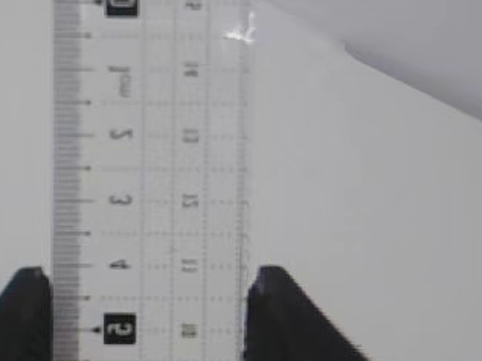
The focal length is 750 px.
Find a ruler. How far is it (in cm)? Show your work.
Position in the image: (151, 274)
Endpoints: (54, 247), (246, 247)
Apparent size = 246 - 54 = 192 px
Actual size ≈ 3.2 cm
Depth = focal length × actual size / apparent size = 750 × 3.2 / 192 = 12.5 cm
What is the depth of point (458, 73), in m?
0.74
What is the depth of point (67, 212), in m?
0.12
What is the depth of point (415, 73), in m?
0.76
